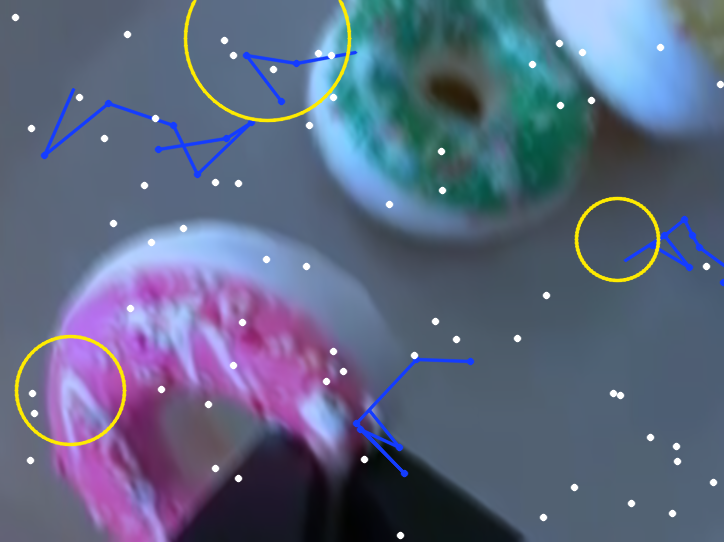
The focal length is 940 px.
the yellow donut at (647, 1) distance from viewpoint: 15.8 centimeters
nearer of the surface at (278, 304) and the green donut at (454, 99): the surface at (278, 304)
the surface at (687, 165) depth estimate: 18.7 centimeters
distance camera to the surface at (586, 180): 18.1 centimeters
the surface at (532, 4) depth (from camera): 17.3 centimeters
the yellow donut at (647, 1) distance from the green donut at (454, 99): 3.4 centimeters
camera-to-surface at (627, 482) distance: 15.8 centimeters
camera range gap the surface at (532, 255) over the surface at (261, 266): 7.0 centimeters
